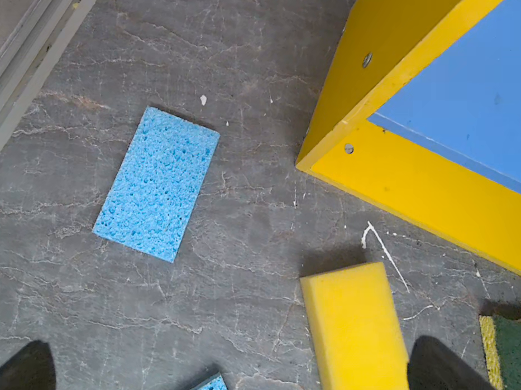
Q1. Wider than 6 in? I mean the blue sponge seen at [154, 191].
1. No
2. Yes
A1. 1. No

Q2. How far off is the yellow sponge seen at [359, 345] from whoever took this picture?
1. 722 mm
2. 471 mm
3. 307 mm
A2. 3. 307 mm

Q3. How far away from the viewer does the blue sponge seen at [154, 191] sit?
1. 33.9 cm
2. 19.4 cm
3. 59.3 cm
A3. 1. 33.9 cm

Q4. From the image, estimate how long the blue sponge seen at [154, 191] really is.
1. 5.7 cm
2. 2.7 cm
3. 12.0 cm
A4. 3. 12.0 cm

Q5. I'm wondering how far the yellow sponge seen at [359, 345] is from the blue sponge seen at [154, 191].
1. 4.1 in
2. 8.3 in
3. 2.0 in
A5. 2. 8.3 in

